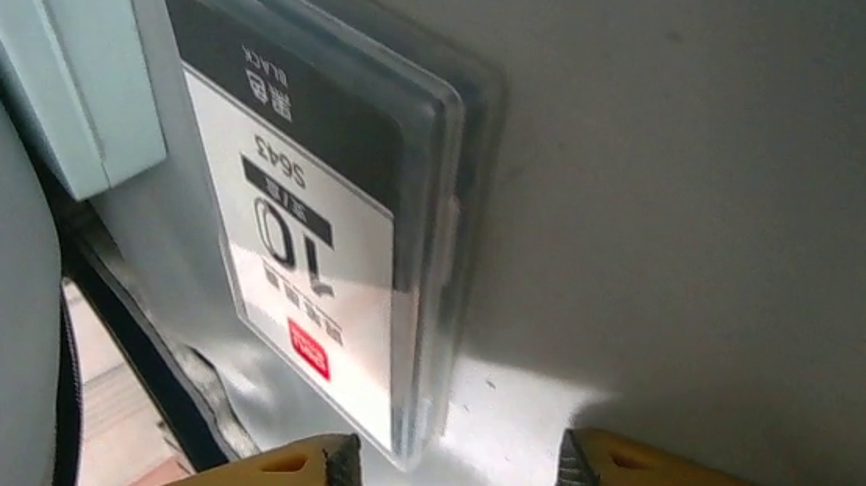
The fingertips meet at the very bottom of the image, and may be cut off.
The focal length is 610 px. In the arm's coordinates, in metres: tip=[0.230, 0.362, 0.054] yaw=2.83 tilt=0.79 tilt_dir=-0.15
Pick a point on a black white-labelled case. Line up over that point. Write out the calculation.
Black white-labelled case: pixel (311, 196)
Going straight down, the gripper lands at: (519, 427)
Offset right in the picture: about -0.028 m
Offset up in the picture: about 0.038 m
Picture right, in the arm's axes = (cos(yaw), sin(yaw)) = (cos(2.83), sin(2.83)) = (-0.952, 0.307)
Picture up, in the arm's axes = (-sin(yaw), cos(yaw)) = (-0.307, -0.952)
Move = offset right * picture right + offset up * picture up = -0.028 * (-0.952, 0.307) + 0.038 * (-0.307, -0.952) = (0.015, -0.045) m
New position = tip + move = (0.230, 0.362) + (0.015, -0.045) = (0.245, 0.317) m
Length of the move = sqrt(0.015^2 + (-0.045)^2) = 0.047 m
Lined up before the move (within 0.02 m)? 0.047 >= 0.02, so no
